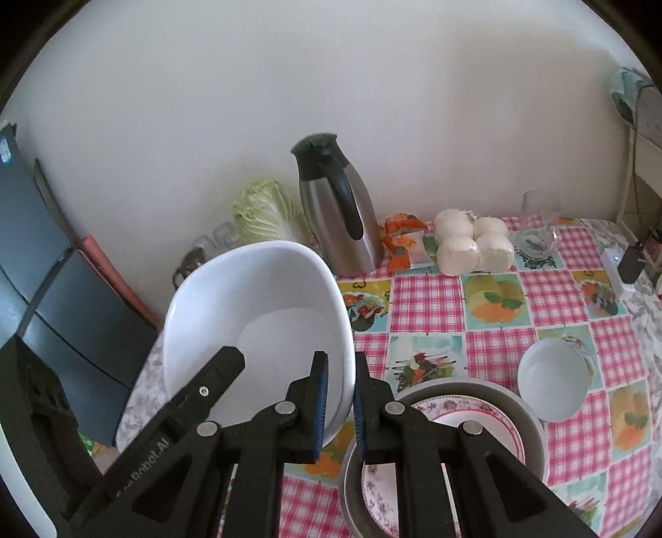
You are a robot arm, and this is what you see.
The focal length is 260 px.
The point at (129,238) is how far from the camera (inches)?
Approximately 33.9 inches.
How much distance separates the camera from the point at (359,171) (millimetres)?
Approximately 531 millimetres.
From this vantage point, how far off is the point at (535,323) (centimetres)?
Approximately 31.1 centimetres.
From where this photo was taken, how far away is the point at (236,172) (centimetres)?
Approximately 58.2 centimetres.
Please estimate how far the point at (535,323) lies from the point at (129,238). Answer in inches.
Approximately 55.3 inches.
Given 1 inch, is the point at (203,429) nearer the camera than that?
No.
